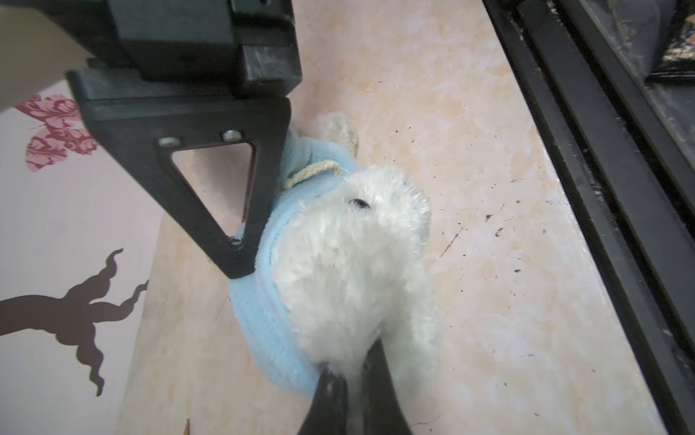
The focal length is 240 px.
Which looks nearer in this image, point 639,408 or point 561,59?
point 639,408

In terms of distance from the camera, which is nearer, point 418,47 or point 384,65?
point 418,47

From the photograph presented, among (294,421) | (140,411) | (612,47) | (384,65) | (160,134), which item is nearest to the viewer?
(160,134)

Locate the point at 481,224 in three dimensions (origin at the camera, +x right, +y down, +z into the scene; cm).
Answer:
(11.5, 1.5, 21.5)

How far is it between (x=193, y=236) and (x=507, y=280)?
0.218 metres

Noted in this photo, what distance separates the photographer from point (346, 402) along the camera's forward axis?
0.065m

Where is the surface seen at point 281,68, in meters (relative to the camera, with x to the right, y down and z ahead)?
(-0.023, -0.043, 0.081)

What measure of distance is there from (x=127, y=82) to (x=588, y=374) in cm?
27.9

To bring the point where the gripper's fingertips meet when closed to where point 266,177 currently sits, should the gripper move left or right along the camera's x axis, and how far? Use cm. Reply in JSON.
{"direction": "left", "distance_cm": 3.8}

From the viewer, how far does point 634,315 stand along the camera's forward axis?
0.155m

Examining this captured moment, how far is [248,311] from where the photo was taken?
0.115 meters

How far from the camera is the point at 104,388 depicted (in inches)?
17.99

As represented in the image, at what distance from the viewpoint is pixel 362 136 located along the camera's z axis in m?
0.314

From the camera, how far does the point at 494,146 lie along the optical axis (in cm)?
22.7

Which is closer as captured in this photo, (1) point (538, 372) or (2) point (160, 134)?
(2) point (160, 134)

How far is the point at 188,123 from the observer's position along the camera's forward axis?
3.44 inches

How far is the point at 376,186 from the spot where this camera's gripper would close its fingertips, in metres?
0.069

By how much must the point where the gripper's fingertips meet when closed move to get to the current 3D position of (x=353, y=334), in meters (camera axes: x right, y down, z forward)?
(0.002, -0.011, -0.013)

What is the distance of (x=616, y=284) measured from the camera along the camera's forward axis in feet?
0.535

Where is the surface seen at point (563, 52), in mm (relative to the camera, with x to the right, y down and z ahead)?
(191, -129, 218)

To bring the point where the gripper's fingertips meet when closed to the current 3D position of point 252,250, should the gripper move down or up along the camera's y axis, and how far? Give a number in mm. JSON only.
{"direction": "up", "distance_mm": 31}

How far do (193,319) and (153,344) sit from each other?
0.404 feet

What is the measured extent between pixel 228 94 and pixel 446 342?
22.4 centimetres

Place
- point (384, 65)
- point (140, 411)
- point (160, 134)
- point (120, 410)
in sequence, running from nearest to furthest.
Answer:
point (160, 134) < point (384, 65) < point (140, 411) < point (120, 410)

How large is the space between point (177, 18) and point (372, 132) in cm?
25.8

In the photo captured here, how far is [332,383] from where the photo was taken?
6.7 centimetres

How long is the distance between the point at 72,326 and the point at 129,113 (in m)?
0.628
